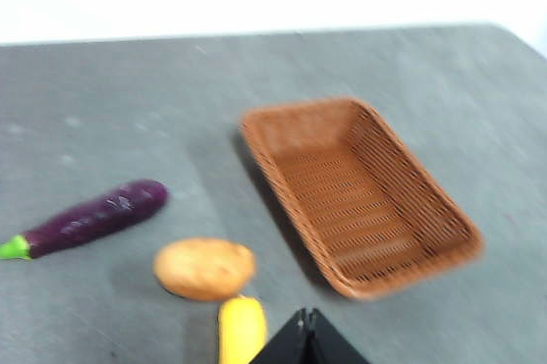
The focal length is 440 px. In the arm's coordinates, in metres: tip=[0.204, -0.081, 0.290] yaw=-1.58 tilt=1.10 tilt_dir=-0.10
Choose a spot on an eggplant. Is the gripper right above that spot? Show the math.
Eggplant: pixel (136, 200)
Spot straight below the gripper: below the picture
Gap right in the picture ≈ -0.142 m
Gap up in the picture ≈ 0.273 m
Picture right, in the arm's axes = (cos(yaw), sin(yaw)) = (cos(-1.58), sin(-1.58)) = (-0.009, -1.000)
Picture up, in the arm's axes = (-sin(yaw), cos(yaw)) = (1.000, -0.009)
Move = gap right × picture right + gap up × picture up = -0.142 × (-0.009, -1.000) + 0.273 × (1.000, -0.009) = (0.274, 0.140) m
New position = tip + move = (0.204, -0.081) + (0.274, 0.140) = (0.478, 0.059) m
Length of the move = √(0.274² + 0.140²) = 0.308 m
Lined up (within 0.02 m)? 0.308 ≥ 0.02, so no
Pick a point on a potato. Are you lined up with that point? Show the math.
Potato: pixel (205, 269)
Spot straight below the gripper: below the picture
Gap right in the picture ≈ -0.056 m
Gap up in the picture ≈ 0.180 m
Picture right, in the arm's axes = (cos(yaw), sin(yaw)) = (cos(-1.58), sin(-1.58)) = (-0.009, -1.000)
Picture up, in the arm's axes = (-sin(yaw), cos(yaw)) = (1.000, -0.009)
Move = gap right × picture right + gap up × picture up = -0.056 × (-0.009, -1.000) + 0.180 × (1.000, -0.009) = (0.181, 0.054) m
New position = tip + move = (0.204, -0.081) + (0.181, 0.054) = (0.385, -0.027) m
Length of the move = √(0.181² + 0.054²) = 0.189 m
Lined up (within 0.02 m)? 0.189 ≥ 0.02, so no
